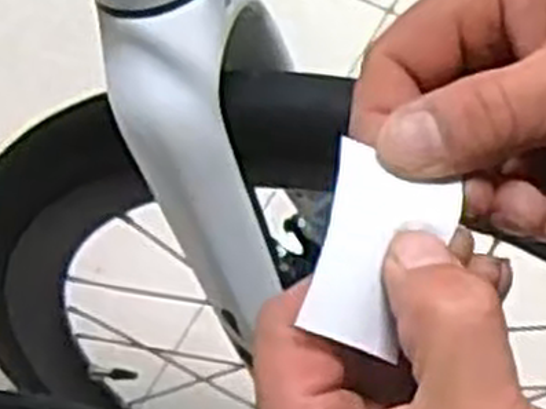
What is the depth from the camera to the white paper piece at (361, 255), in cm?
30.5
